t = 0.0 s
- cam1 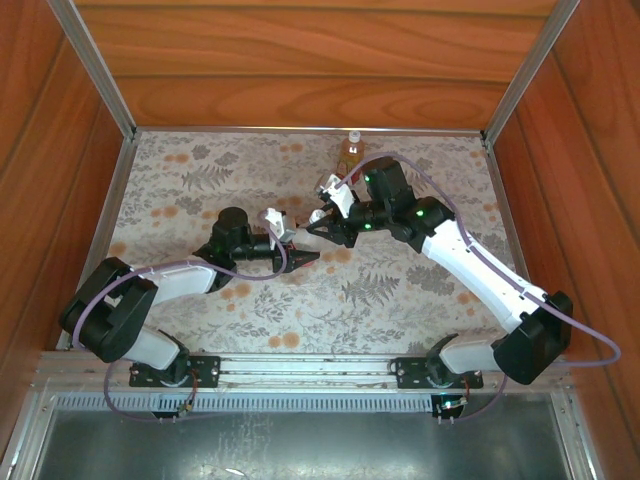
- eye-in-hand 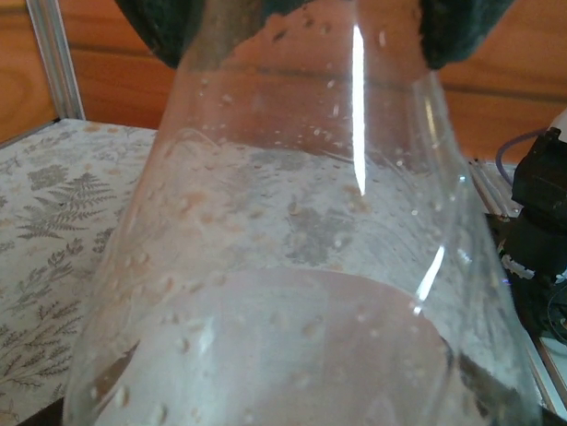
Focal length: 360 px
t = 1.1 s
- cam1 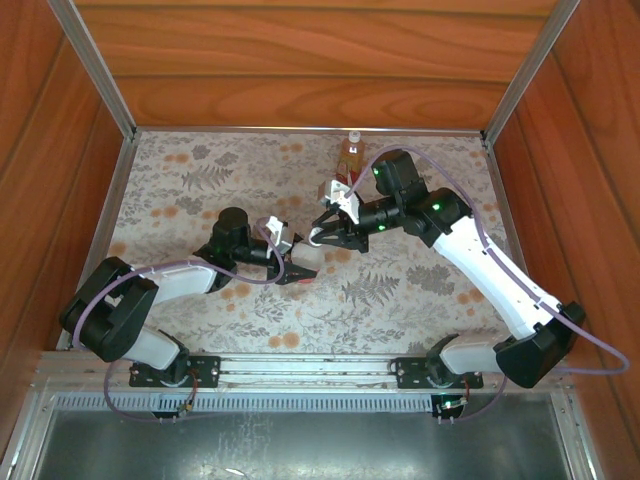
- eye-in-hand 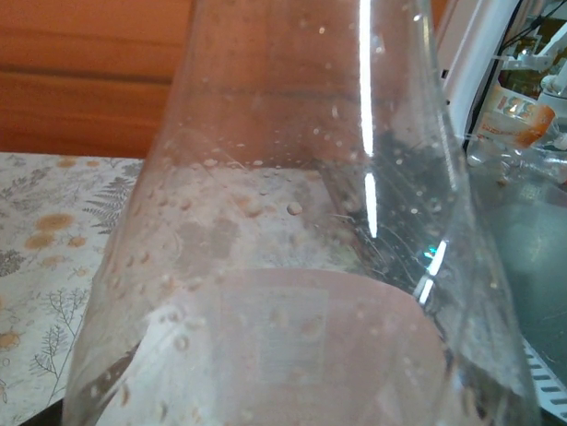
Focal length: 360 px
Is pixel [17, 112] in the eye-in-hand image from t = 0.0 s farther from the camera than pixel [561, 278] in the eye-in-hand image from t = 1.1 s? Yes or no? Yes.
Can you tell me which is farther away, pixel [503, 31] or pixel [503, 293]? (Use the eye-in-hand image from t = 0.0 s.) Pixel [503, 31].
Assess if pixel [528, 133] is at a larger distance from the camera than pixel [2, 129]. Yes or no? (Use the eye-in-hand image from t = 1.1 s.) Yes.
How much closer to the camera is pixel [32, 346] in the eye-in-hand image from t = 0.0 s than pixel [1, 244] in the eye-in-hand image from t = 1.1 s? 109 millimetres.
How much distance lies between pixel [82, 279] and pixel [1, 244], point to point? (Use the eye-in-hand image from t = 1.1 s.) 116 millimetres.
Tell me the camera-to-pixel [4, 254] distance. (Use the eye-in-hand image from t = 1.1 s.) 382 millimetres.
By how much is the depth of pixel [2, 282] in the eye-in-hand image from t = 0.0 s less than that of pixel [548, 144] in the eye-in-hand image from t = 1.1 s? 399 millimetres.
